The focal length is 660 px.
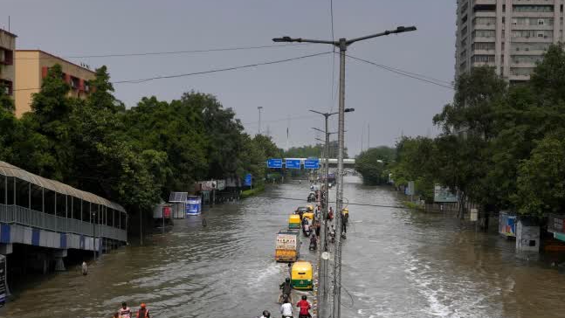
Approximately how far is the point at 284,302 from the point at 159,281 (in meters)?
9.82

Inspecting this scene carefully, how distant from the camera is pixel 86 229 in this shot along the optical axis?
1618 inches

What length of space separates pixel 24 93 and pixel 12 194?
44563 mm

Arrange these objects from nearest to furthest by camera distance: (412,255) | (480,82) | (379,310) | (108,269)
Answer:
1. (379,310)
2. (108,269)
3. (412,255)
4. (480,82)

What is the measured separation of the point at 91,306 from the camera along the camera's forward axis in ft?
94.3

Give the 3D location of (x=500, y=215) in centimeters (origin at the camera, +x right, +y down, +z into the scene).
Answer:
(1949, 509, 5989)

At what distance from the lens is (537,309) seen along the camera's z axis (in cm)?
3018

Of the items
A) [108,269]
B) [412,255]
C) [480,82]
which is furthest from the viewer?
[480,82]

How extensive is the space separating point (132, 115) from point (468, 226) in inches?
1480

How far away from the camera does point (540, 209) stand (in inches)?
1780

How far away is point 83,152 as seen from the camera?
48072 mm

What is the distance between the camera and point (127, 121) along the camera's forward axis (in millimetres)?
67571

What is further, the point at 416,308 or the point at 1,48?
the point at 1,48

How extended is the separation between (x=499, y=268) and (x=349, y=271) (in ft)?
32.6

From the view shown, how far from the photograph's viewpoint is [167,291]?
32.2 meters

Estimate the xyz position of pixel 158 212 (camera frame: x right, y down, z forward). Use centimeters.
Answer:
(-1152, 499, 6087)

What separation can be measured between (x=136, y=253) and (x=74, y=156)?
8.73 m

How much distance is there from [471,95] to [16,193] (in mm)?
50682

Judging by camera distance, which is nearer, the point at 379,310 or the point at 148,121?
the point at 379,310

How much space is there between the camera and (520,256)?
4781cm

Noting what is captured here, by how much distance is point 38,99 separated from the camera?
158 ft

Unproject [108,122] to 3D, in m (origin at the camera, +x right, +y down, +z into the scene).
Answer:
(-12.69, -2.62, 48.17)

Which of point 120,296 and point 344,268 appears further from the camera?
point 344,268
